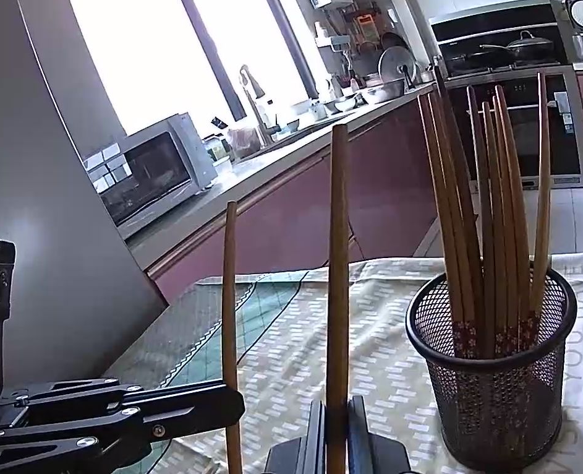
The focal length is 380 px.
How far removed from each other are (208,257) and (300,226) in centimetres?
35.7

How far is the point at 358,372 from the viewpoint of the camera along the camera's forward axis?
29.9 cm

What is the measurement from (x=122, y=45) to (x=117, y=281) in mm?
1343

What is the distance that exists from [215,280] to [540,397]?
54.5 centimetres

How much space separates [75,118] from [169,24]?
0.814 metres

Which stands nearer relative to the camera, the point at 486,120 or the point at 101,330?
the point at 486,120

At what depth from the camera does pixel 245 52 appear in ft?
6.745

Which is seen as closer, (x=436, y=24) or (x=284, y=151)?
(x=284, y=151)

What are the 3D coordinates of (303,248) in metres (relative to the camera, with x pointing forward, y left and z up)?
(1.145, -0.035, -0.034)

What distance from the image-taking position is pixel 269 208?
1057 millimetres

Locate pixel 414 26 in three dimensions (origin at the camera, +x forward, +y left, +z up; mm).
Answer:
(2436, -841, 1625)

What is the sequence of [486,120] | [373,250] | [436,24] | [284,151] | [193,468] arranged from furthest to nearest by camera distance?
1. [436,24]
2. [373,250]
3. [284,151]
4. [193,468]
5. [486,120]

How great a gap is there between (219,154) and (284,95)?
876 mm

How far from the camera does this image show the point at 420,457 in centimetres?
20.0

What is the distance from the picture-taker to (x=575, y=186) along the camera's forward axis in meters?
1.887

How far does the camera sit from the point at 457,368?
14.3 cm

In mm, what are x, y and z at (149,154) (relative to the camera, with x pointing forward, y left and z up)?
(997, 393, 243)

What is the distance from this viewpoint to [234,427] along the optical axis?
15.3 cm

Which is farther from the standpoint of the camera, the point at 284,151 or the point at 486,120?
the point at 284,151

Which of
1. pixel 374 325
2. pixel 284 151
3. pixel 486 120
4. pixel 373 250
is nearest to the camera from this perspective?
pixel 486 120

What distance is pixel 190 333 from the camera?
0.497 metres

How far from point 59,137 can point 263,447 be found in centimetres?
60.5

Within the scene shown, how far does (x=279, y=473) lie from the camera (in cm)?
7.9
